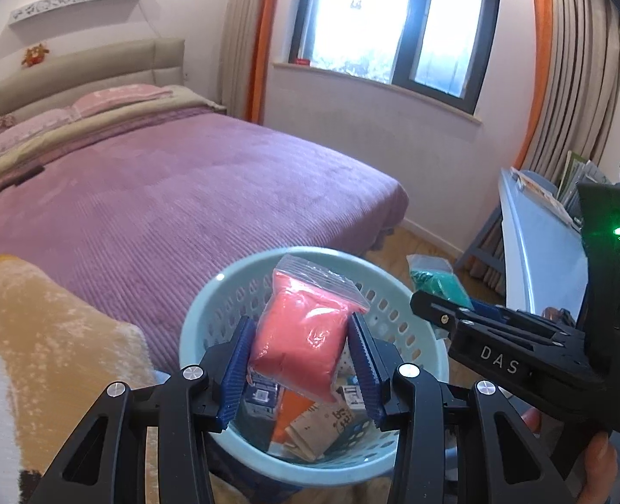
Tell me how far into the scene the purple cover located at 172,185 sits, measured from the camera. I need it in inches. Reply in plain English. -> The estimated depth of the purple cover located at 172,185 from the camera is 29.2 in.
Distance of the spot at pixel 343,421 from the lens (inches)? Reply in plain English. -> Judging by eye, the spot at pixel 343,421 is 10.5 in from the camera.
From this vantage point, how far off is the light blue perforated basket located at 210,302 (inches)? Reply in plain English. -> The depth of the light blue perforated basket located at 210,302 is 9.8 in.
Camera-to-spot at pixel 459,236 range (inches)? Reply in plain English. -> The depth of the spot at pixel 459,236 is 63.5 in.
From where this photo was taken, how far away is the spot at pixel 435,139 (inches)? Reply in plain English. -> From where the picture was taken, the spot at pixel 435,139 is about 57.1 in away.
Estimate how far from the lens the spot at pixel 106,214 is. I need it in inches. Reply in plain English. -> The spot at pixel 106,214 sits 22.8 in from the camera.
